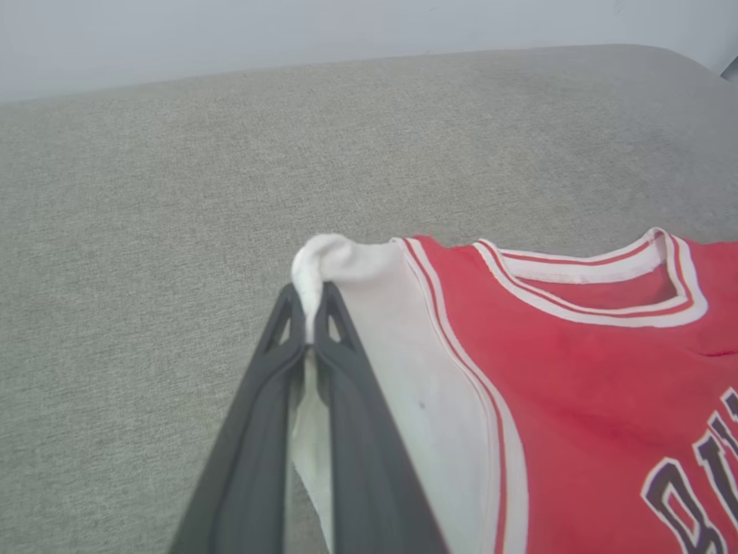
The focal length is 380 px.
Query: From this vantage point, how far off is the point at (x=607, y=360)?
1: 34 cm 2: 21 cm
Result: 2
Query: Tell me the distance between the camera and the point at (x=420, y=109).
1: 35 cm 2: 50 cm 3: 71 cm
Result: 1
Query: How far away does the point at (x=404, y=107) sit from the point where this was shot?
1: 4 cm 2: 16 cm 3: 8 cm 4: 35 cm
Result: 4
Query: Estimate the true distance between the point at (x=522, y=276) and the point at (x=7, y=92).
1: 30 cm 2: 65 cm
Result: 2
Query: Where along the depth axis is the point at (x=676, y=342), counting from the camera?
1: 42 cm 2: 22 cm
Result: 2
Query: what is distance of the point at (x=522, y=276) to the camera
1: 119 cm 2: 71 cm 3: 25 cm 4: 43 cm
Result: 3
